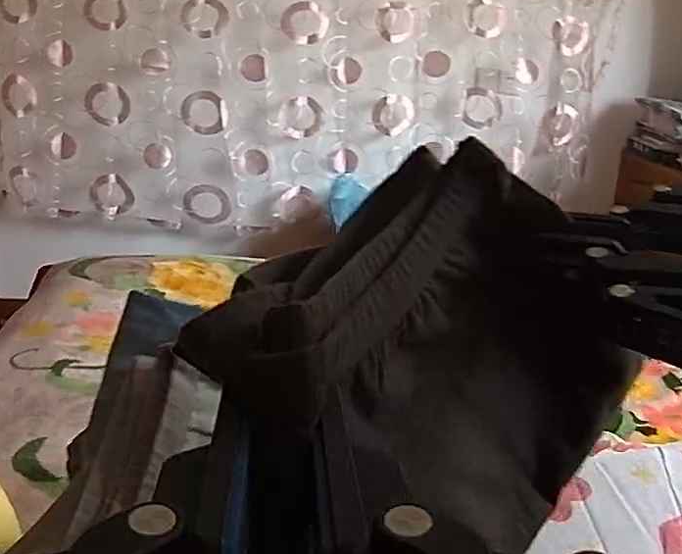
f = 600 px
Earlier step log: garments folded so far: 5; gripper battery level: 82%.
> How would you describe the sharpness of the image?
Somewhat soft and slightly blurred
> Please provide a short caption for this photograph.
Robotic grippers handling a dark garment
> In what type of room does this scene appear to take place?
A bedroom
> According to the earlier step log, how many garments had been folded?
5 garments
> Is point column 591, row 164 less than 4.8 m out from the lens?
yes
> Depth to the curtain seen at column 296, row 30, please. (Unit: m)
1.8 m
